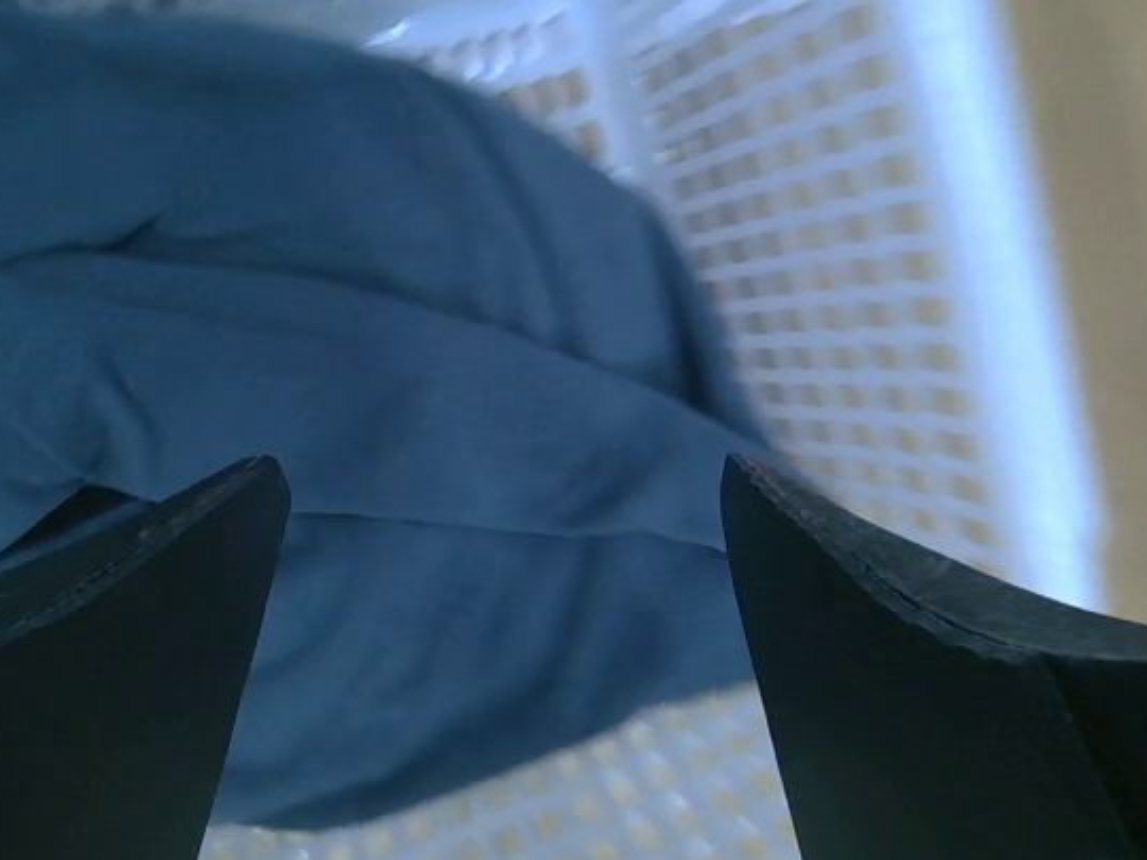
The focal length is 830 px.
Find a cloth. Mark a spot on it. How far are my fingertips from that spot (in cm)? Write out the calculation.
Where the fingertips would meet: pixel (501, 476), depth ≈ 14.9 cm
Cloth: pixel (158, 251), depth ≈ 22.3 cm
Ahead = object depth - fingertip depth = 22.3 - 14.9 = 7.4 cm
Right of the fingertips ≈ -9.6 cm
Down from the fingertips ≈ -5.2 cm
Total distance = √(ahead² + right² + down²) = √(7.4² + (-9.6)² + (-5.2)²) = 13.2 cm
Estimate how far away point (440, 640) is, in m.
0.24
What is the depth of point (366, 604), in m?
0.23
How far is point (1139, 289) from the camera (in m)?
0.31
